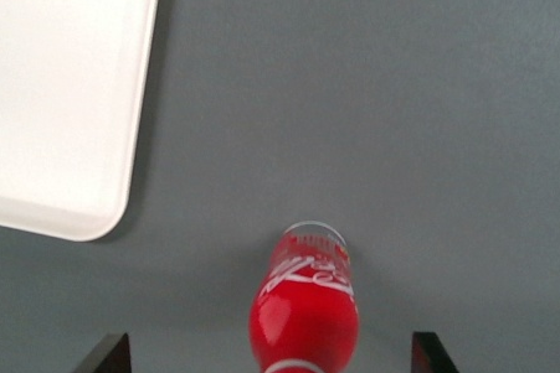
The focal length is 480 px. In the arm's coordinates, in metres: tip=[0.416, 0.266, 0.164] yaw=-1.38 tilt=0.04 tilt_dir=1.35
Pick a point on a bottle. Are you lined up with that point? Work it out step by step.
Bottle: pixel (306, 356)
Spot straight below the gripper: (283, 270)
Error right in the picture ≈ 0.012 m
Error up in the picture ≈ -0.017 m
Picture right, in the arm's axes = (cos(yaw), sin(yaw)) = (cos(-1.38), sin(-1.38)) = (0.190, -0.982)
Picture up, in the arm's axes = (-sin(yaw), cos(yaw)) = (0.982, 0.190)
Move = error right × picture right + error up × picture up = 0.012 × (0.190, -0.982) + (-0.017) × (0.982, 0.190) = (-0.014, -0.015) m
Goal = tip + move = (0.416, 0.266) + (-0.014, -0.015) = (0.402, 0.251) m
Distance to move = √((-0.014)² + (-0.015)²) = 0.021 m
Lined up (within 0.02 m)? 0.021 ≥ 0.02, so no
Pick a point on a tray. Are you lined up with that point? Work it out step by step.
Tray: pixel (31, 52)
Spot straight below the gripper: (283, 270)
Error right in the picture ≈ -0.174 m
Error up in the picture ≈ 0.121 m
Picture right, in the arm's axes = (cos(yaw), sin(yaw)) = (cos(-1.38), sin(-1.38)) = (0.190, -0.982)
Picture up, in the arm's axes = (-sin(yaw), cos(yaw)) = (0.982, 0.190)
Move = error right × picture right + error up × picture up = -0.174 × (0.190, -0.982) + 0.121 × (0.982, 0.190) = (0.086, 0.194) m
Goal = tip + move = (0.416, 0.266) + (0.086, 0.194) = (0.502, 0.460) m
Distance to move = √(0.086² + 0.194²) = 0.212 m
Lined up (within 0.02 m)? 0.212 ≥ 0.02, so no
